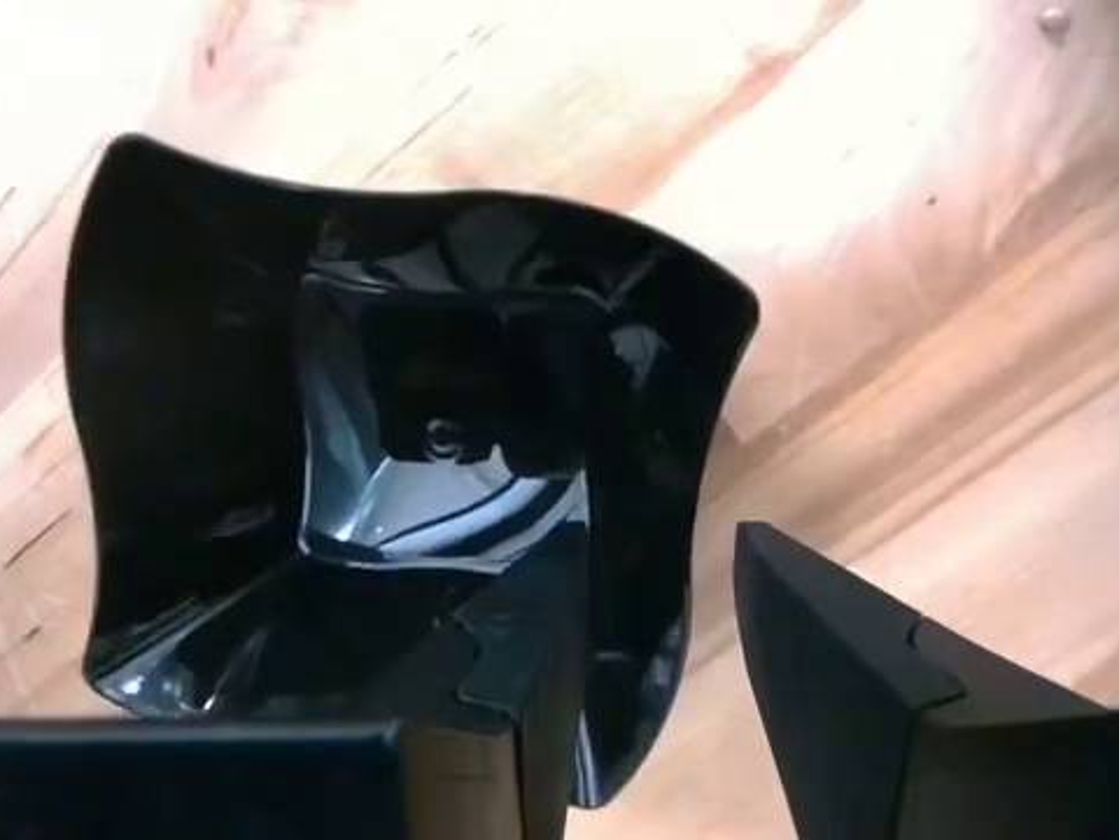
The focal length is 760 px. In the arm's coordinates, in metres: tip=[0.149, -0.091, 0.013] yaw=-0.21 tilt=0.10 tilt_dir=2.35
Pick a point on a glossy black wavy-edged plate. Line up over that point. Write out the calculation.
Glossy black wavy-edged plate: at (402, 381)
Spot straight below the gripper: (671, 497)
Gap right in the picture ≈ -0.046 m
Gap up in the picture ≈ 0.018 m
Picture right, in the arm's axes = (cos(yaw), sin(yaw)) = (cos(-0.21), sin(-0.21)) = (0.978, -0.208)
Picture up, in the arm's axes = (-sin(yaw), cos(yaw)) = (0.208, 0.978)
Move = gap right × picture right + gap up × picture up = -0.046 × (0.978, -0.208) + 0.018 × (0.208, 0.978) = (-0.041, 0.027) m
Goal = tip + move = (0.149, -0.091) + (-0.041, 0.027) = (0.108, -0.064) m
Length of the move = √((-0.041)² + 0.027²) = 0.049 m
Lined up before the move (within 0.02 m)? 0.049 ≥ 0.02, so no
